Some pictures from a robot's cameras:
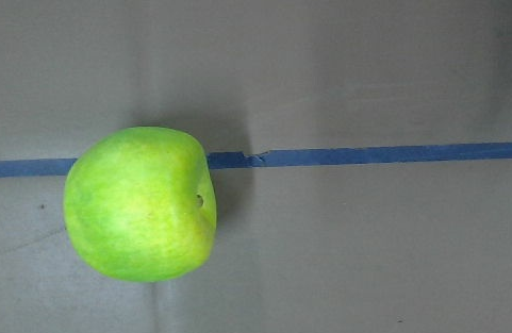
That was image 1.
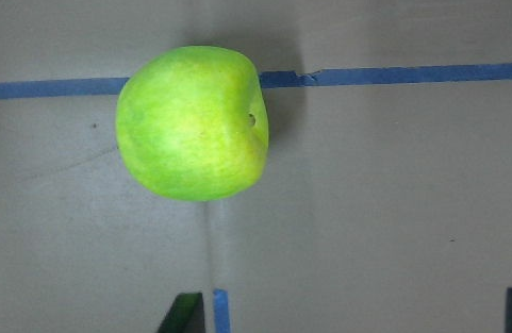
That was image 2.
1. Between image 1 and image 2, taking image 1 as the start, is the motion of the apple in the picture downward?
no
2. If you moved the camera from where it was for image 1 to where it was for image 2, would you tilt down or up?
down
